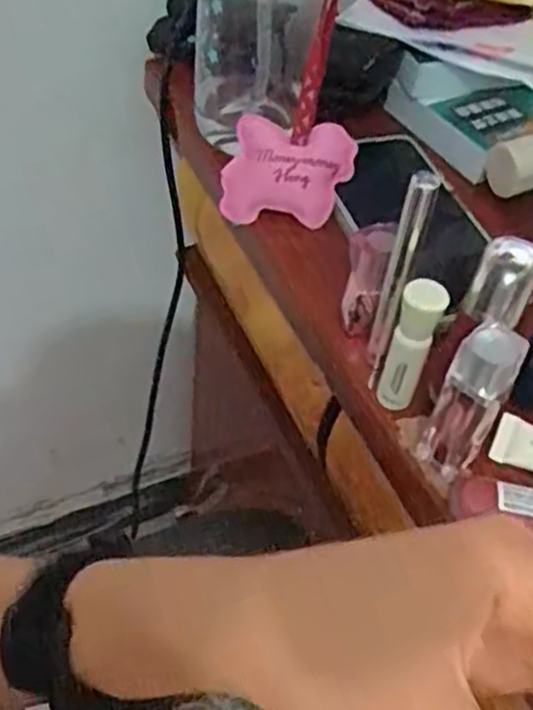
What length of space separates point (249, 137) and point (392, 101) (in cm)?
12.9

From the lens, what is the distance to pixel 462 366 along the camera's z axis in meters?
0.30

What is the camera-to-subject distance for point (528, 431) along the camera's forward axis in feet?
1.18

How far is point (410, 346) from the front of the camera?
343 millimetres

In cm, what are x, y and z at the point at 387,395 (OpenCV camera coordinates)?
(5.8, 1.9, 36.4)

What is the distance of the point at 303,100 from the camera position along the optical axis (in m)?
0.45

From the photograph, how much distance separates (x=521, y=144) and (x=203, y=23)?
8.24 inches

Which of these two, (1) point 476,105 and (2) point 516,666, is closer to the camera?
(2) point 516,666

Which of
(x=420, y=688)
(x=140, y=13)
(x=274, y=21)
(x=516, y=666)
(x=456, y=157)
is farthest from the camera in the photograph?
(x=140, y=13)

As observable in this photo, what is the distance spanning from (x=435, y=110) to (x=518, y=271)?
0.24 meters

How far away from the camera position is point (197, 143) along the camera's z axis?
0.56 meters

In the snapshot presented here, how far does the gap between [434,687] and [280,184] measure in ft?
1.08

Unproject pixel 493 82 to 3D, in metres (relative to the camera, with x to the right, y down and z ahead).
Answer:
(0.156, -0.188, 0.517)

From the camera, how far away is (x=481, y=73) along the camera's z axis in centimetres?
50.4

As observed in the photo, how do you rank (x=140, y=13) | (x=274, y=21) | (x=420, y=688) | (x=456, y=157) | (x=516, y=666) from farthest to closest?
(x=140, y=13) → (x=456, y=157) → (x=274, y=21) → (x=516, y=666) → (x=420, y=688)

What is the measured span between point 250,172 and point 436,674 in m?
0.33

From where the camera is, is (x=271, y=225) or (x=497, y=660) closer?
(x=497, y=660)

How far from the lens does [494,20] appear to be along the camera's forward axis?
53.1 centimetres

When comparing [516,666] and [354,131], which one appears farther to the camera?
[354,131]

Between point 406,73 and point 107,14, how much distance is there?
22.3 cm

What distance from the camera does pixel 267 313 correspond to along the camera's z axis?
1.740ft

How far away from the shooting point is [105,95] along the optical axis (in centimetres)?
71.0

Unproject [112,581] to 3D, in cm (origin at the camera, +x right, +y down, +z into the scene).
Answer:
(-5.2, 7.6, 25.2)
